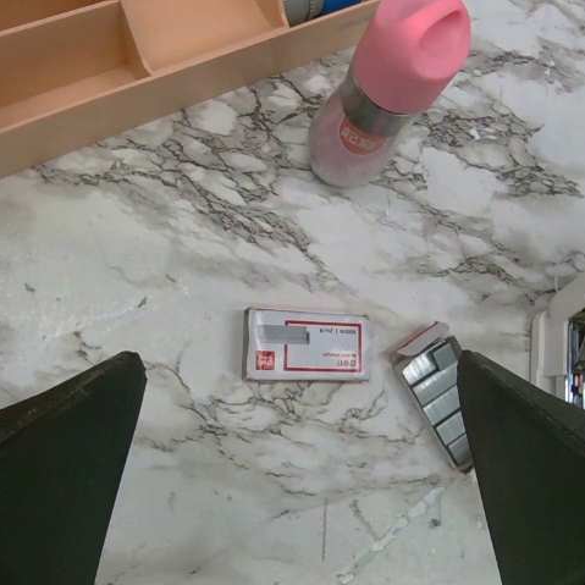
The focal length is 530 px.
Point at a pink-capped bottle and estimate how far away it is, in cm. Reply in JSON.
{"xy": [415, 42], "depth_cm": 19.8}
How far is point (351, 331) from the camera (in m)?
0.29
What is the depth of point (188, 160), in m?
0.30
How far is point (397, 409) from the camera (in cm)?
30.9
